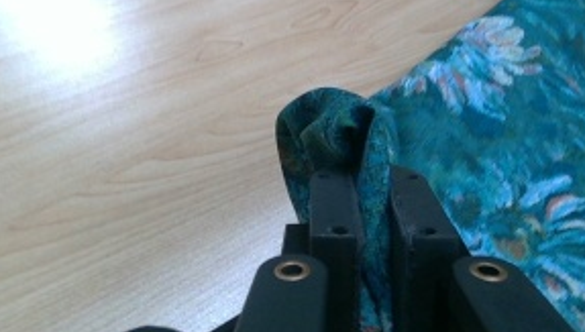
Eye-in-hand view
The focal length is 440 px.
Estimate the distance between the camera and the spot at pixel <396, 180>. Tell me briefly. Estimated at 10.3 cm.
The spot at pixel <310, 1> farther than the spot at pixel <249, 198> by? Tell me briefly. 10.6 cm more distance.
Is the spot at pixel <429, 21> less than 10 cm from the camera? no
